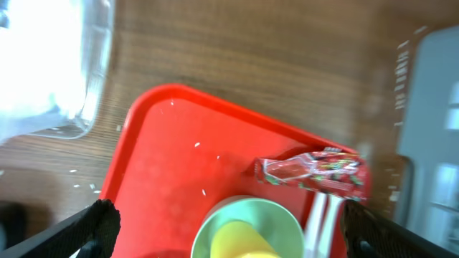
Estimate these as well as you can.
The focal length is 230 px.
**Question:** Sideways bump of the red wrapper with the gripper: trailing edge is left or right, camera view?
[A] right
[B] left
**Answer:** B

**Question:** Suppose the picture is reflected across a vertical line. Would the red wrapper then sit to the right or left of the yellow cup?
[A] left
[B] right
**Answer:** A

